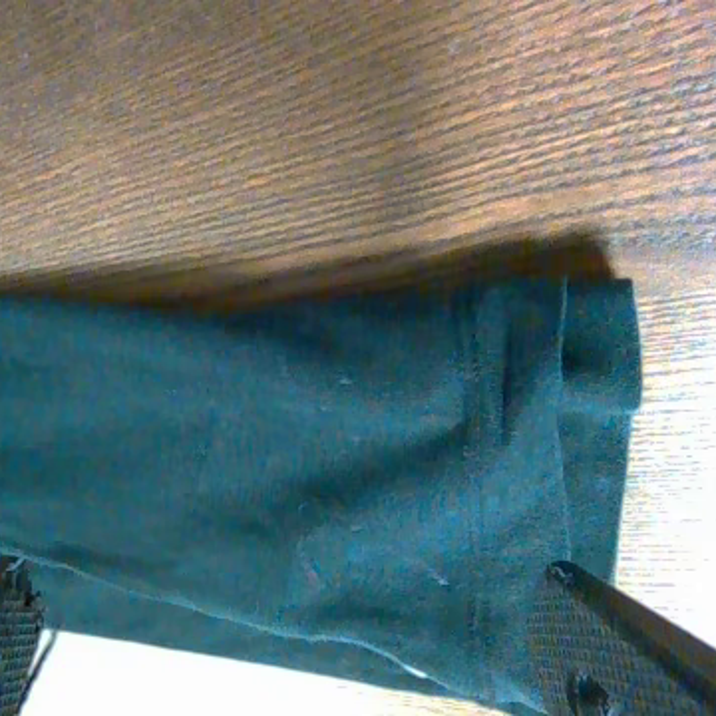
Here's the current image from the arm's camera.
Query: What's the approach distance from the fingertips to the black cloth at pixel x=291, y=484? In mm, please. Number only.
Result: 87
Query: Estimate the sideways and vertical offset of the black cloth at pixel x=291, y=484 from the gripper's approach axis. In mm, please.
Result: 2 right, then 43 down
